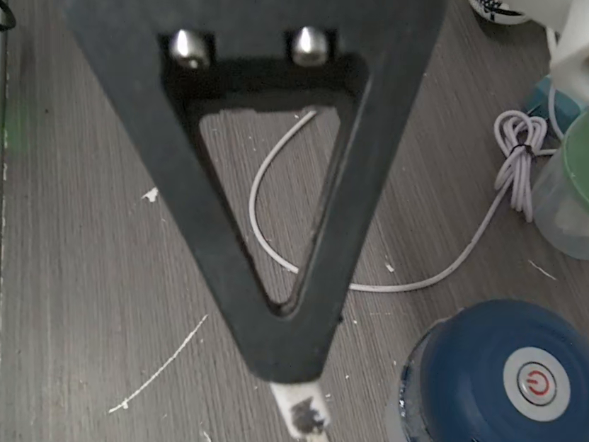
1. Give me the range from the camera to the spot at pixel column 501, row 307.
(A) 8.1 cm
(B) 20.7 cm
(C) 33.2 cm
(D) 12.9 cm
(B) 20.7 cm
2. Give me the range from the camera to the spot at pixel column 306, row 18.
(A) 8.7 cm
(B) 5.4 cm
(A) 8.7 cm
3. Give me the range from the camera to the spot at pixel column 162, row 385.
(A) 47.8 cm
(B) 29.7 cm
(B) 29.7 cm
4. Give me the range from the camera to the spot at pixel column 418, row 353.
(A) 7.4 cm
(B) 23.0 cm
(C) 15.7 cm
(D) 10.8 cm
(B) 23.0 cm
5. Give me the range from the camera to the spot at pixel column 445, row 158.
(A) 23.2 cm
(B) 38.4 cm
(B) 38.4 cm
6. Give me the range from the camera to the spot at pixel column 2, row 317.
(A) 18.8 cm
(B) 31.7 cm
(B) 31.7 cm
